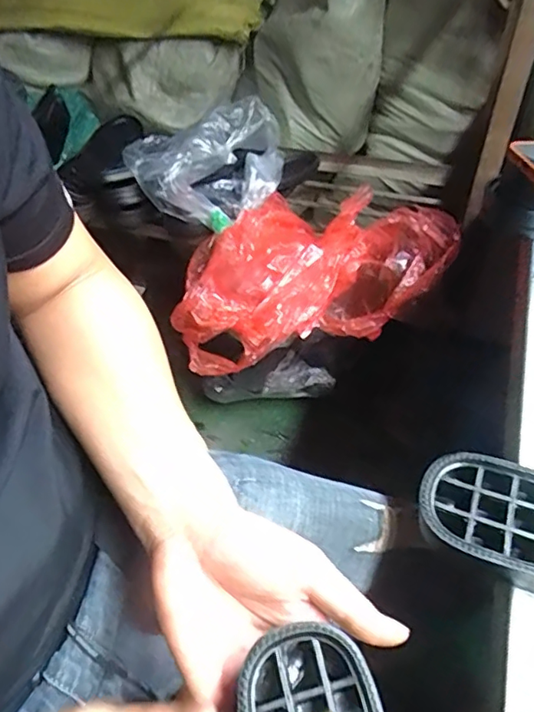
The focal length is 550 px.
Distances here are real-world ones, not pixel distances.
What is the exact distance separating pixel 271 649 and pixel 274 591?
0.030m

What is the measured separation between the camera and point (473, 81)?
1.029 meters

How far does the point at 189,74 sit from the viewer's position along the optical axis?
1153 millimetres

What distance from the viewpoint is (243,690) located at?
0.277 m

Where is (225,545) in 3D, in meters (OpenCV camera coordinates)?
(-0.024, 0.110, 0.320)

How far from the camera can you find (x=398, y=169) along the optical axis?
1.057 m

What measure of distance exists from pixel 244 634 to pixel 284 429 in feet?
3.132

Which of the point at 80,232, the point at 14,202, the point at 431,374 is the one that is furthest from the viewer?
the point at 431,374

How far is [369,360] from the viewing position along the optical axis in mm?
1108

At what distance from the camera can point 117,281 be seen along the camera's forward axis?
0.447 m

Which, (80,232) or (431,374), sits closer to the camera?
(80,232)

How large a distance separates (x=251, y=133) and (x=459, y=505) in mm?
833

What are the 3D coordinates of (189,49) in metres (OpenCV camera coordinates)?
(-0.161, -0.635, 1.142)

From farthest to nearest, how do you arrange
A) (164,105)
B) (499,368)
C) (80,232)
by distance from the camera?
(164,105), (499,368), (80,232)

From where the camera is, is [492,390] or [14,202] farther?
[492,390]

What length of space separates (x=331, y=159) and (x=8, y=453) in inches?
38.10

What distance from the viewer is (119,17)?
3.599ft

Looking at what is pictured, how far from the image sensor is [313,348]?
46.22 inches

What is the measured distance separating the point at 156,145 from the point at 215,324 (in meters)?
0.382

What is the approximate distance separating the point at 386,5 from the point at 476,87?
254 millimetres

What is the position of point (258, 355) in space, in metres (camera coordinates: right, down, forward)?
(-0.013, -0.001, 0.833)

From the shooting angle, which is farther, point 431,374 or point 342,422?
point 342,422

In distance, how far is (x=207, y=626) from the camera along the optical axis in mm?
315
